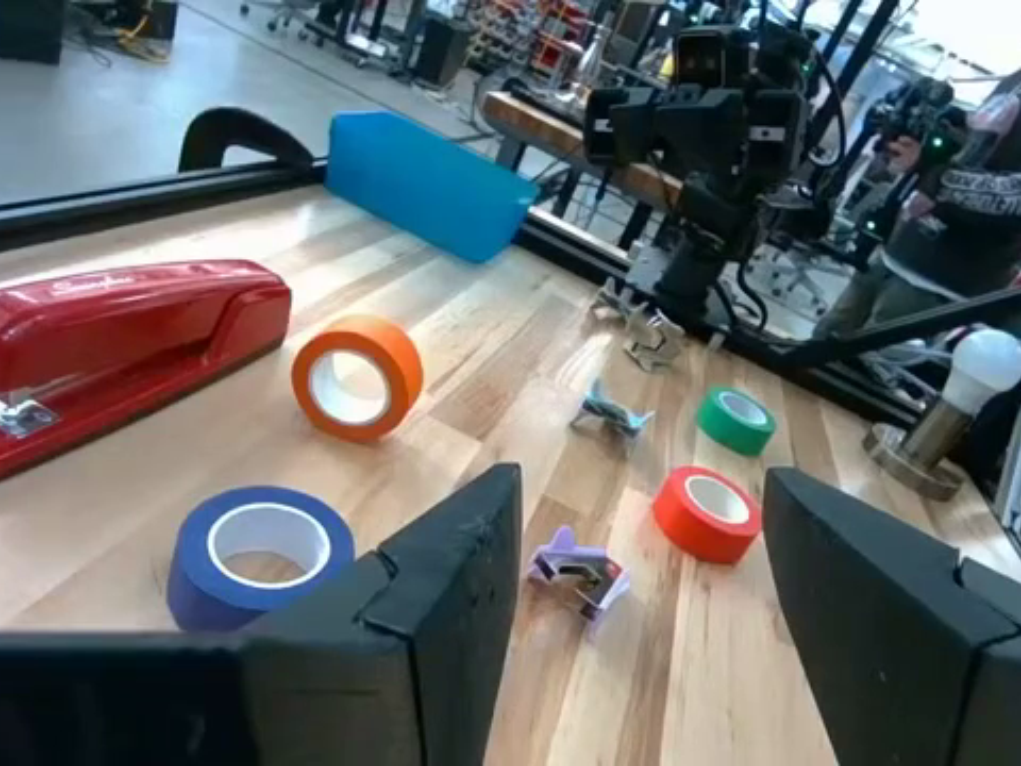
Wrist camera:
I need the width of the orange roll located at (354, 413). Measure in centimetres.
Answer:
~6.8 centimetres
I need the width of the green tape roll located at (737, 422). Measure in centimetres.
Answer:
~5.9 centimetres
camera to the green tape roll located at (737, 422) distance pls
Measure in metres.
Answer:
~0.543 metres
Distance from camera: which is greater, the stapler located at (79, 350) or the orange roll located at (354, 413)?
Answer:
The orange roll
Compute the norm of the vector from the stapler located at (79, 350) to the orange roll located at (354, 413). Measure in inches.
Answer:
~5.0 inches
